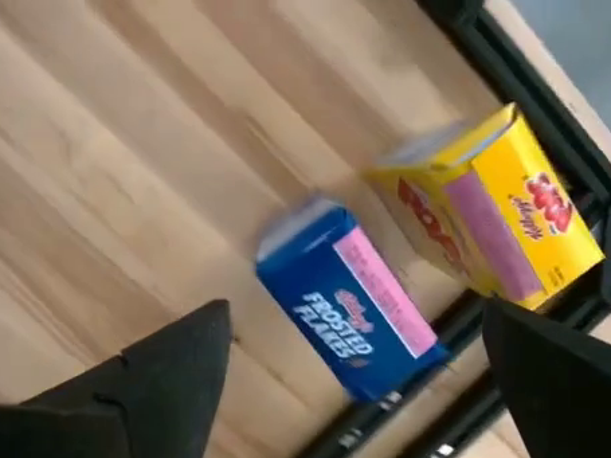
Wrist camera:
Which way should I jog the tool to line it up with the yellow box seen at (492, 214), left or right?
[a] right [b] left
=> a
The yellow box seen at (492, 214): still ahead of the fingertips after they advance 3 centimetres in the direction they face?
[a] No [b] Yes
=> b
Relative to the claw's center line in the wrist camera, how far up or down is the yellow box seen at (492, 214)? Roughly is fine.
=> Up: 1 centimetre.
